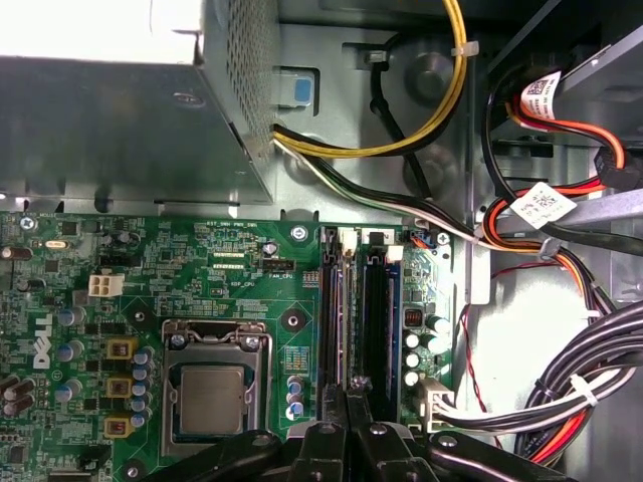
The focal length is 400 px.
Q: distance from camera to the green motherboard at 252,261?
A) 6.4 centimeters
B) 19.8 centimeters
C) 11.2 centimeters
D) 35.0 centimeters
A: B)
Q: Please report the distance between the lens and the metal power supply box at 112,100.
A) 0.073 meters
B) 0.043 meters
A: A)
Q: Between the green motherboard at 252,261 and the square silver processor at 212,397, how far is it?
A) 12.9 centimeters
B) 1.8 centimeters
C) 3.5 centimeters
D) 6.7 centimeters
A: D)
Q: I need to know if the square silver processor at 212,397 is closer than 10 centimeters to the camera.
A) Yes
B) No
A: B)
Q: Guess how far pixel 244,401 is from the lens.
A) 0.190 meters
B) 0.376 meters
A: A)
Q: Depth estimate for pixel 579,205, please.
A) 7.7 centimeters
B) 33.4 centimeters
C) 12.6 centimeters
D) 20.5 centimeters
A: C)
